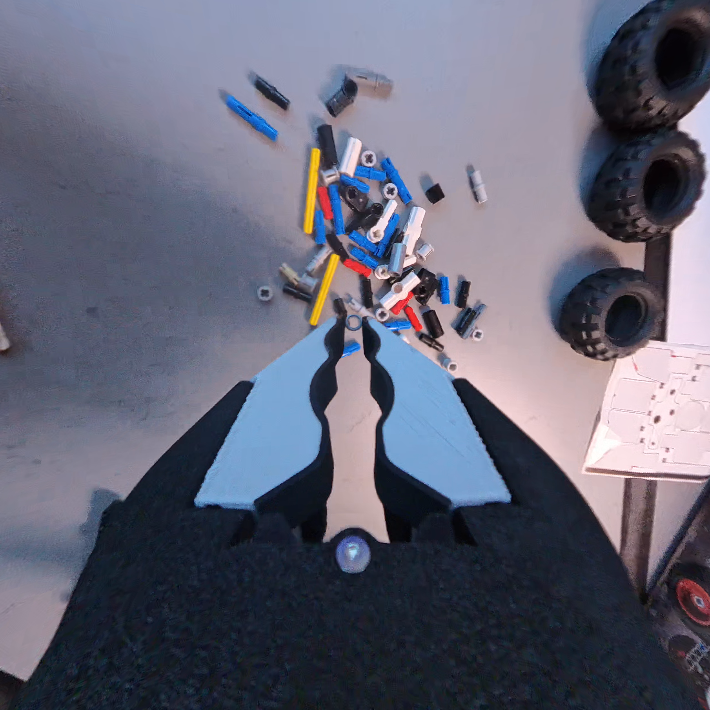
So how far away from us is the spot at pixel (x=44, y=253) in this picture (millimeters)? Return JSON.
Answer: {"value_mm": 147}
Work out how far the spot at pixel (x=621, y=383) is from the camera's viewpoint. Use millimeters. Return JSON.
Answer: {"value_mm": 222}
How far off is the spot at pixel (x=441, y=196) from whoever took this picture (millimeters)? Return JSON.
Answer: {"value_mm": 165}
Checking: how far is the spot at pixel (x=640, y=86) from my camera right now (millimeters)? Return JSON.
Answer: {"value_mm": 150}
